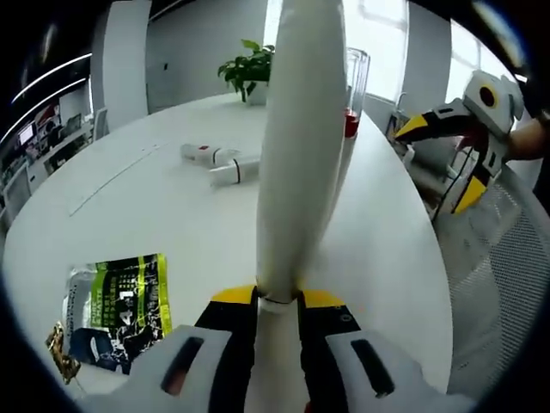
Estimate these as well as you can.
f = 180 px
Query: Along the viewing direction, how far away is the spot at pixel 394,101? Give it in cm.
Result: 159.9 centimetres.
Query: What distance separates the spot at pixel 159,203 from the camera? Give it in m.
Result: 0.206 metres.
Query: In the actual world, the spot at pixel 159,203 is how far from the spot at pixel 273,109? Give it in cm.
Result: 22.6 centimetres.
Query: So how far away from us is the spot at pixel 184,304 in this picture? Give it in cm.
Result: 11.8 centimetres.
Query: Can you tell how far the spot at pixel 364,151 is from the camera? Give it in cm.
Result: 41.4 centimetres.
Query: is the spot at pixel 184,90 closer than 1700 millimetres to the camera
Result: No.
